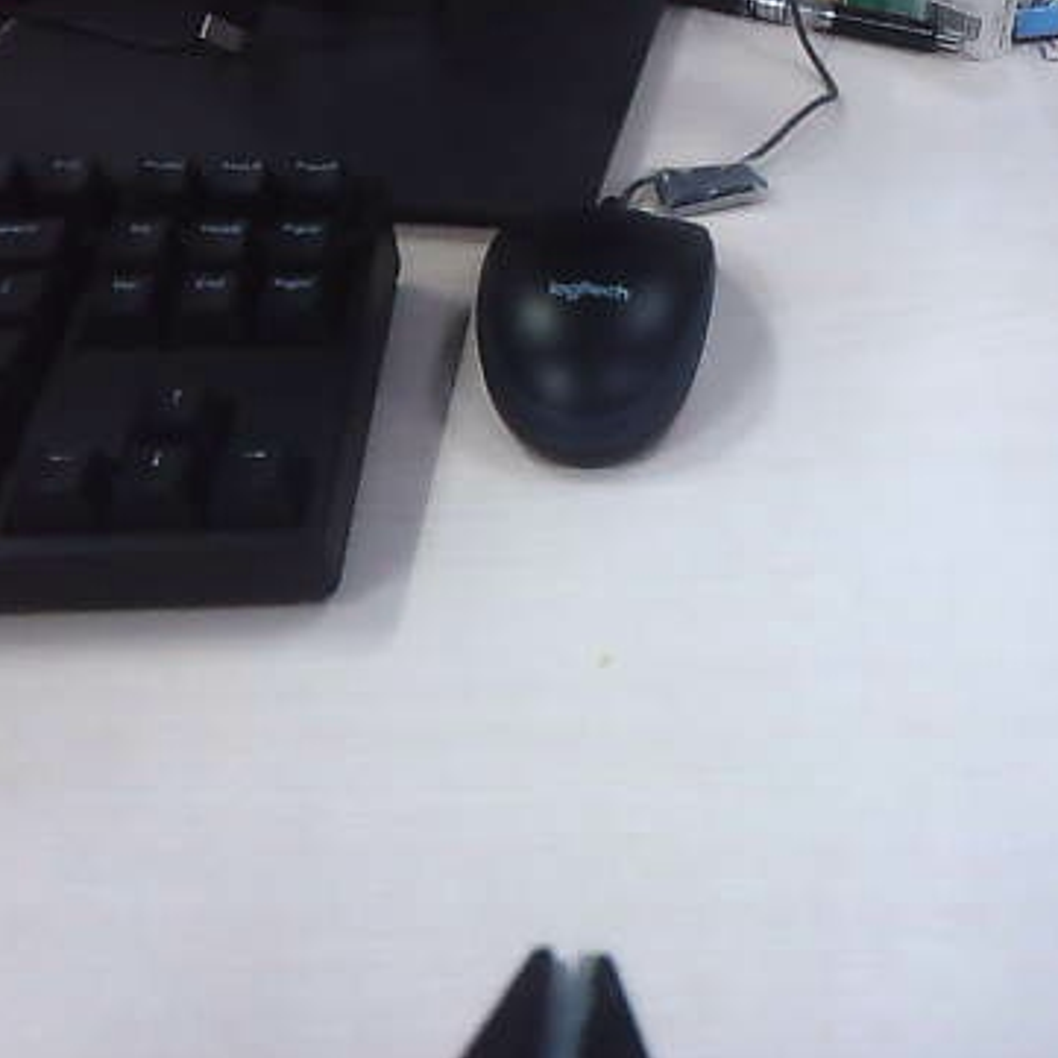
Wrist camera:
[INFO] the black mouse at pixel (599, 323) width across: 5.8 centimeters
[INFO] the black mouse at pixel (599, 323) z distance from camera: 32.5 centimeters
